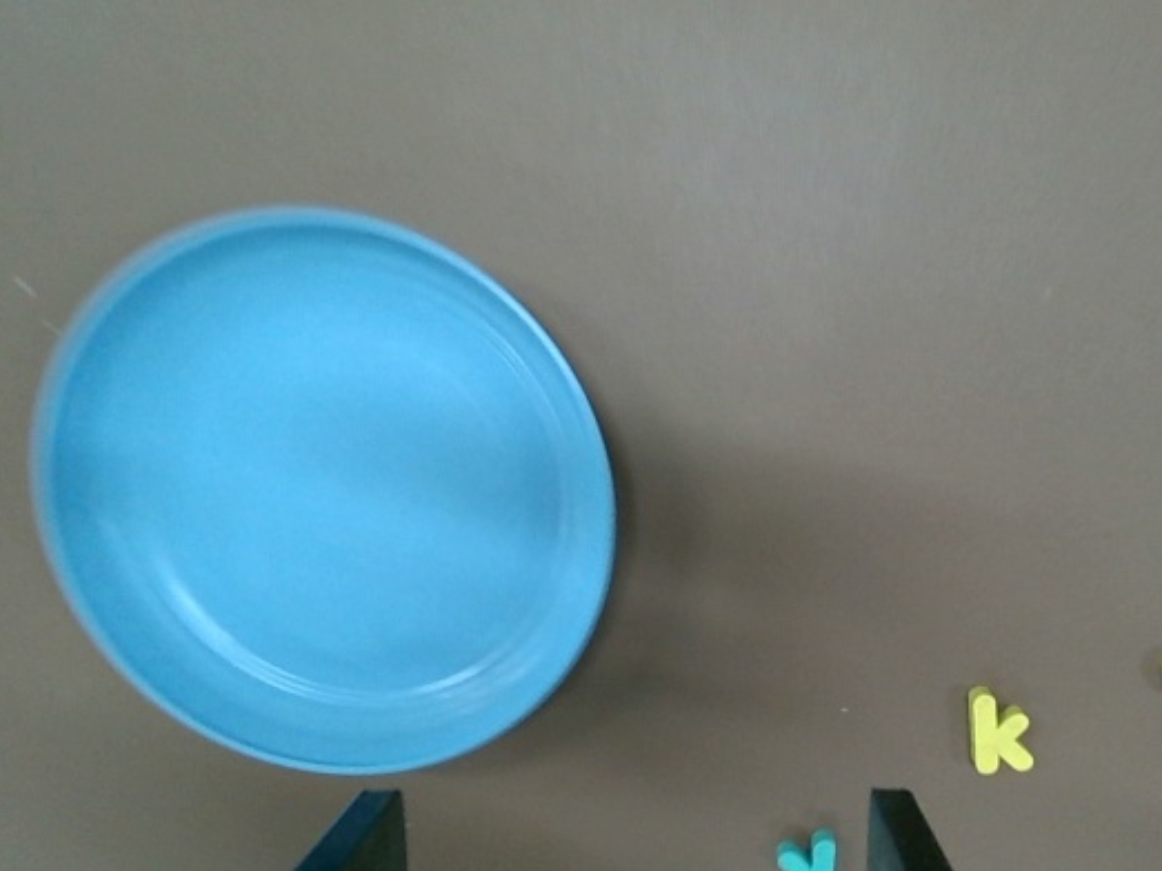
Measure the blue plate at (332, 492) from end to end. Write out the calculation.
Actual span ≈ 20.0 cm
Endpoints: (110, 278), (537, 705)
Apparent span = √((537 - 110)² + (705 - 278)²) = 604 px
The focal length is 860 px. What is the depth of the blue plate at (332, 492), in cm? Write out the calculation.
Distance from the camera = focal length × actual span / apparent span = 860 × 20.0 / 604 = 28.5 cm
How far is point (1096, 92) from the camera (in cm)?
28.3
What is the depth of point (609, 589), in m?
0.324
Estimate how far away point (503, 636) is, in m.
0.318
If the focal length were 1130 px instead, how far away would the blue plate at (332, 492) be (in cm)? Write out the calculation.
Distance from the camera = focal length × actual span / apparent span = 1130 × 20.0 / 604 = 37.4 cm
